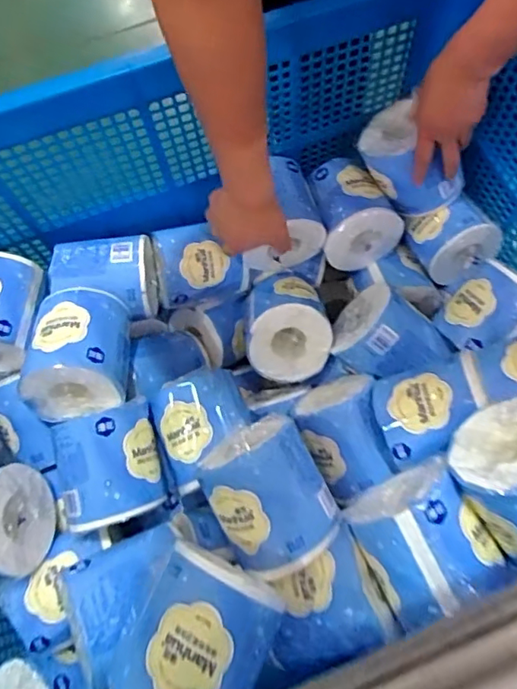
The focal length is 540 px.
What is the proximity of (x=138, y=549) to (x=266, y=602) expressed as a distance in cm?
15.2

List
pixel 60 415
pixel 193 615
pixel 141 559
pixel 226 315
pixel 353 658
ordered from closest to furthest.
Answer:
pixel 193 615, pixel 353 658, pixel 141 559, pixel 60 415, pixel 226 315

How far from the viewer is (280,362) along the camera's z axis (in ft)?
2.166

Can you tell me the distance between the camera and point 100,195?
0.615 m

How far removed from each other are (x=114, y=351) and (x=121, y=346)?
0.018 meters

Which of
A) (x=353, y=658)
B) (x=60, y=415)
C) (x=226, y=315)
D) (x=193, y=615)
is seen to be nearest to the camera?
(x=193, y=615)

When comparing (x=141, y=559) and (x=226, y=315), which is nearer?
(x=141, y=559)

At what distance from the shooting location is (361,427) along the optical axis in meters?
0.581

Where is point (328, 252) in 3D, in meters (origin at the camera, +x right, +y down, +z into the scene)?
(0.090, -0.120, 0.675)

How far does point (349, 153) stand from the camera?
2.270 ft

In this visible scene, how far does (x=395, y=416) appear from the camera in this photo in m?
0.549

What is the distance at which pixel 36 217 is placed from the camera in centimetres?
60.9

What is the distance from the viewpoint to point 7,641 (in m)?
0.687

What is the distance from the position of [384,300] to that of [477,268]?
0.162m

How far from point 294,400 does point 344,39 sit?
40.9 centimetres

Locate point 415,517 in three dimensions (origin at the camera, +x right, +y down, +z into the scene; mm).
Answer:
(125, 133, 450)

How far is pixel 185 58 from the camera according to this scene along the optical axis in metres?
0.374

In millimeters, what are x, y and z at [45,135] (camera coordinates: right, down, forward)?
(-207, -205, 505)

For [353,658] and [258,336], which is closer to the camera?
[353,658]

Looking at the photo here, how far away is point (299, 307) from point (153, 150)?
0.801 feet

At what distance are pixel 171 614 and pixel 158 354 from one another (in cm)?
31.7

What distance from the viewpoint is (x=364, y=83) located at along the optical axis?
59.0 centimetres

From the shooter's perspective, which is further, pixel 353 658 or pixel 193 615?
pixel 353 658
